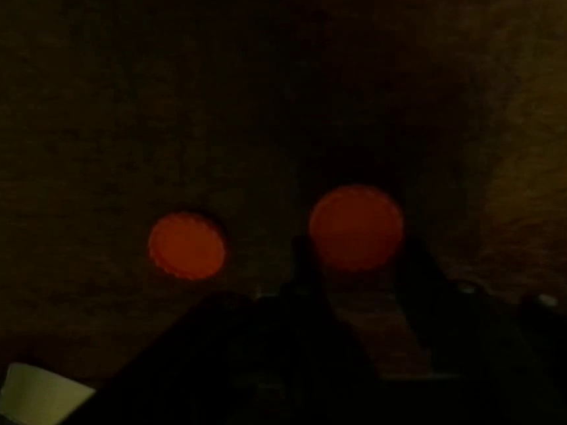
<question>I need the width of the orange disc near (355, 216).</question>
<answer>1.2 inches</answer>
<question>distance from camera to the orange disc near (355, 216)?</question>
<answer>6.2 inches</answer>
